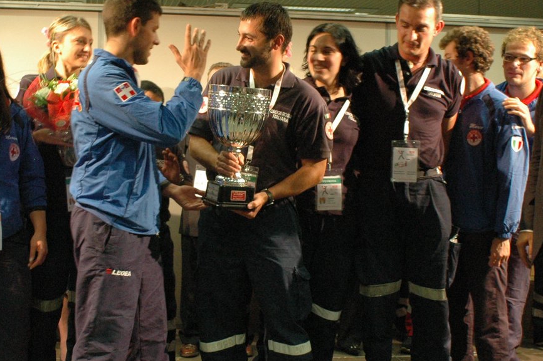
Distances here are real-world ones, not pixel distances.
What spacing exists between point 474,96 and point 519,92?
0.83 m

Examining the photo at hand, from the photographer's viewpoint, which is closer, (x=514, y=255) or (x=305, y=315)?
(x=305, y=315)

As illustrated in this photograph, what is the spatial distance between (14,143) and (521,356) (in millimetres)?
3358

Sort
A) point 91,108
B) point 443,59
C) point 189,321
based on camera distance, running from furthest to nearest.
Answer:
point 189,321 > point 443,59 > point 91,108

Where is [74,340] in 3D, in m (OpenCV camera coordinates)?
(-0.85, 0.70, 2.95)

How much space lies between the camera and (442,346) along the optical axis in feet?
10.2

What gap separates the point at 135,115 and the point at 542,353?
3.36 m

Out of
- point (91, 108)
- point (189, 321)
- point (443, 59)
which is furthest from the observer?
point (189, 321)

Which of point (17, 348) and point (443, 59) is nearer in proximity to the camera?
point (17, 348)

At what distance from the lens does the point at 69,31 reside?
9.79 ft

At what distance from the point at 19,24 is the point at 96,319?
9.09 ft

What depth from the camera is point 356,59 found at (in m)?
3.17

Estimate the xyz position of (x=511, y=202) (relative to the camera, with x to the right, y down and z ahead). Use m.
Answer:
(1.06, 0.10, 3.23)

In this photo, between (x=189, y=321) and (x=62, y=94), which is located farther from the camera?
(x=189, y=321)

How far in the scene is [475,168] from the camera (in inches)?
129

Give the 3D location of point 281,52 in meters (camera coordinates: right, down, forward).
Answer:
(0.04, -0.51, 2.81)

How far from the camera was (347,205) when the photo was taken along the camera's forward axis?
3.06m

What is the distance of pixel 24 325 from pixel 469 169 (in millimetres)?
2061

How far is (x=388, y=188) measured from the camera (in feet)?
9.99

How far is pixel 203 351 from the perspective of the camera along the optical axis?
2.82 m

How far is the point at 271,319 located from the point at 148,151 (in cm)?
83

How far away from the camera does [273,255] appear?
275 centimetres

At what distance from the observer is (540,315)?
4.63 metres
